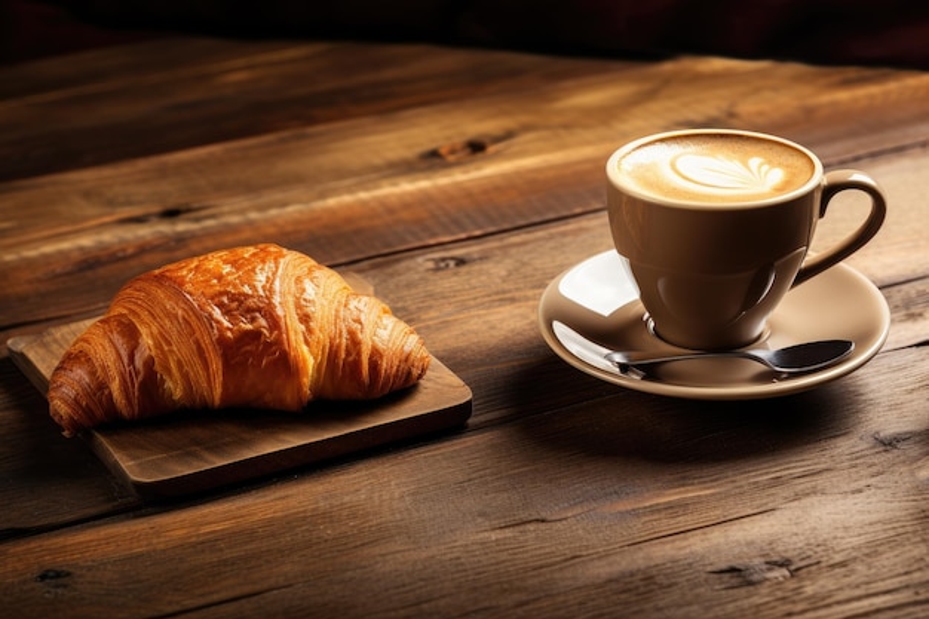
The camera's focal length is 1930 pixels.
What is the longest measurement of the croissant seen at (232, 340)? Give it in millimetres.
approximately 141 millimeters
the beige ceramic cup seen at (723, 227) broader than 220 millimeters
Answer yes or no.
no
From the image, estimate how long the metal spoon really is. Give it in millimetres.
approximately 101 millimeters
Guess the length of the cup rim. Give it in millimetres.
approximately 90 millimeters
how big is the saucer seen at (622, 324) lengthwise
Give it in millimetres.
approximately 148 millimeters
